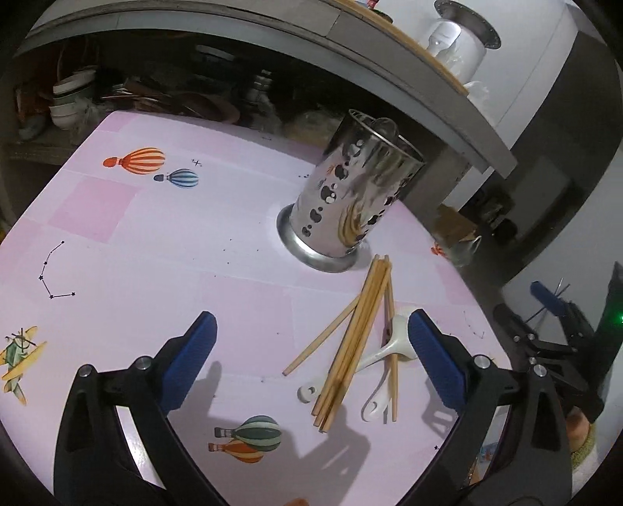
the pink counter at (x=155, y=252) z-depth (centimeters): 19.5
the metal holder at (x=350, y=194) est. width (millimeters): 85
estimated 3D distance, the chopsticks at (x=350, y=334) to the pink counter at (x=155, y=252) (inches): 8.2
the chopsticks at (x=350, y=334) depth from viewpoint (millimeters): 227
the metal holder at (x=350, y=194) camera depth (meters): 0.226
